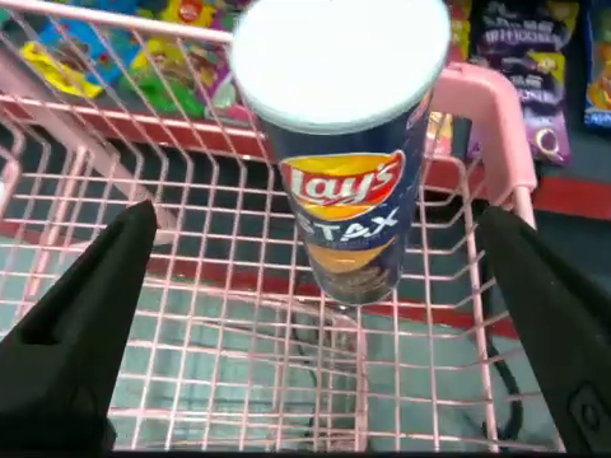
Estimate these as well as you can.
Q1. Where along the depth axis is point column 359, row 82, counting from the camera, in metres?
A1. 0.135 m.

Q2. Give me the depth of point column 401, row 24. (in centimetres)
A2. 14.2 cm.

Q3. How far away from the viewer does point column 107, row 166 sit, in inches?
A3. 17.7 in.

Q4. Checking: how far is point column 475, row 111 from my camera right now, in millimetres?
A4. 254 mm.

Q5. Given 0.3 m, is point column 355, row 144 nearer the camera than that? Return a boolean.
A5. True

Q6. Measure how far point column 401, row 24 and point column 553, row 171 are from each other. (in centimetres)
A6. 40.7 cm.

